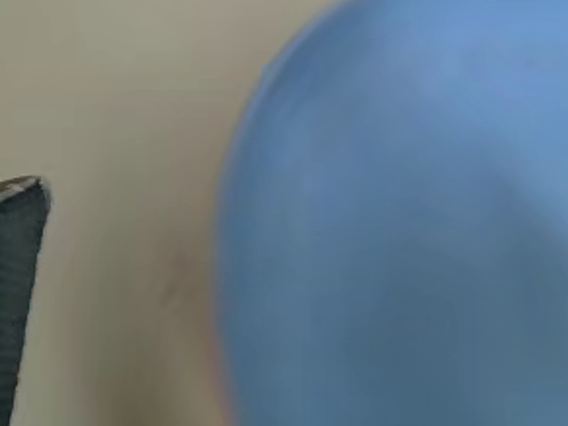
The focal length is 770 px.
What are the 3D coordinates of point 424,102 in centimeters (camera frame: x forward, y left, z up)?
(20.0, -3.6, 2.9)

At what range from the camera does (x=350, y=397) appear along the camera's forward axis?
15.3 cm

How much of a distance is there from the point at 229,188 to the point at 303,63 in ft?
0.14

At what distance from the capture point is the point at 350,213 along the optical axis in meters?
0.17

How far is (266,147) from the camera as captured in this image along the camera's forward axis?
0.17 m

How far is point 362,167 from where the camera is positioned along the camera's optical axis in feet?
0.60

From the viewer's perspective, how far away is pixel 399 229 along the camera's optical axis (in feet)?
0.58

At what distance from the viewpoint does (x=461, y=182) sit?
7.48 inches

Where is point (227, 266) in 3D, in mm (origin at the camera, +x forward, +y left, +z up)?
(154, 11, -10)

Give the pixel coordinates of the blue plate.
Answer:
[555,276]

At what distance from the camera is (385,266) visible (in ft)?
0.56

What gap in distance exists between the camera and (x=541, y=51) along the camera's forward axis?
0.722ft

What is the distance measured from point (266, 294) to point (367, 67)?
70mm

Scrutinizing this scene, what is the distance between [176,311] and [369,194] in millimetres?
54
